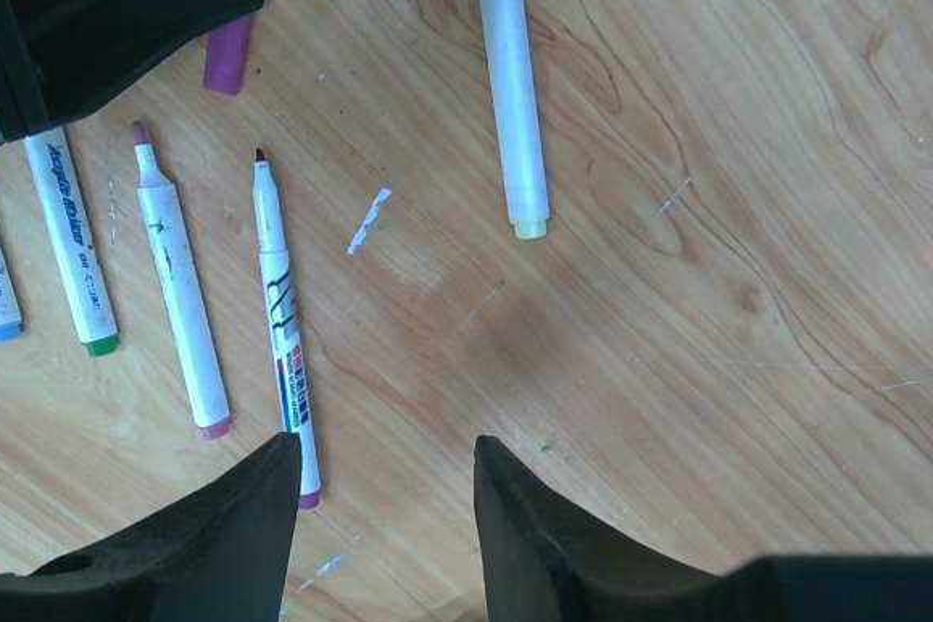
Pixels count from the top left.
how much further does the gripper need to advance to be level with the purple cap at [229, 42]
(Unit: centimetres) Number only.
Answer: 12.3
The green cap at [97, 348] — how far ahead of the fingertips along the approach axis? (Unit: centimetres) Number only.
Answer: 6.9
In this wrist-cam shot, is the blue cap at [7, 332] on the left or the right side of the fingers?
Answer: left
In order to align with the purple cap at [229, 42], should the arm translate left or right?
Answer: left
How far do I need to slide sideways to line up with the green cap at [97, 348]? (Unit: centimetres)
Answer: left: 10.7
